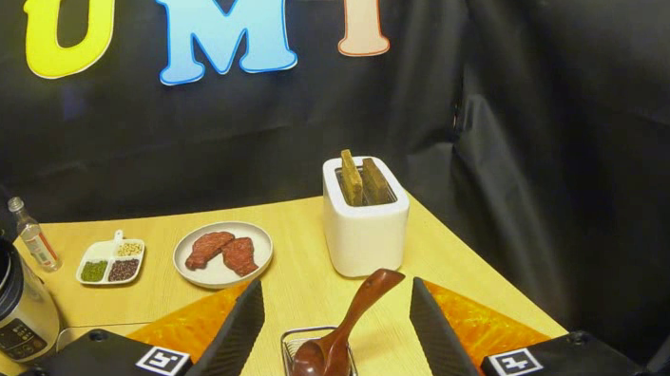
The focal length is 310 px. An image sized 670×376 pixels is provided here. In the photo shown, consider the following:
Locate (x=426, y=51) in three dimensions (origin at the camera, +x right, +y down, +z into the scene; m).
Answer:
(0.291, -0.485, 0.848)

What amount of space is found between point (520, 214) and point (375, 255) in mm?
579

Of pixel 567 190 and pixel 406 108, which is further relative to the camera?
pixel 406 108

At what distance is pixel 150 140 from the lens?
66.4 centimetres

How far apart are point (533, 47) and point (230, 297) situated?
92.9 cm

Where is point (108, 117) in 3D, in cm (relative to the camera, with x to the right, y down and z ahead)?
(-57.2, -18.2, 59.1)

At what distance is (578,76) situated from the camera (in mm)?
539

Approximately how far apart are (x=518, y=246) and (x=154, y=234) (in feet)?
3.21

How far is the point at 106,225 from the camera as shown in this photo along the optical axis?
63.6 cm

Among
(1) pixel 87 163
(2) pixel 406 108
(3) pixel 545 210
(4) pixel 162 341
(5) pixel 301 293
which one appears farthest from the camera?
(2) pixel 406 108

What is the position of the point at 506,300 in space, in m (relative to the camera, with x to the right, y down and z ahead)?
(0.278, 0.220, 0.416)

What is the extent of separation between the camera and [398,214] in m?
0.45

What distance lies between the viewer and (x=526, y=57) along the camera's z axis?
0.67 metres

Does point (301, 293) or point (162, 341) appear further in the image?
point (301, 293)

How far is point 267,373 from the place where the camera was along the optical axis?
13.03 inches

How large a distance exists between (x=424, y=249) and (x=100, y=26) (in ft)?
3.11

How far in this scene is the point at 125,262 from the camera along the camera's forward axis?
0.50 m

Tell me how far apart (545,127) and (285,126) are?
0.73 metres

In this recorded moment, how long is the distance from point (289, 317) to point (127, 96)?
665 mm

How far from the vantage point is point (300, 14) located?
67.1 cm

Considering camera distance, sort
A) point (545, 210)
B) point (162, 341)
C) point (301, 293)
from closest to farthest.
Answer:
point (162, 341) → point (301, 293) → point (545, 210)

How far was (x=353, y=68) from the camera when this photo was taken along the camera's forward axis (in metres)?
0.80

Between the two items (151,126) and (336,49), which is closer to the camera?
(151,126)
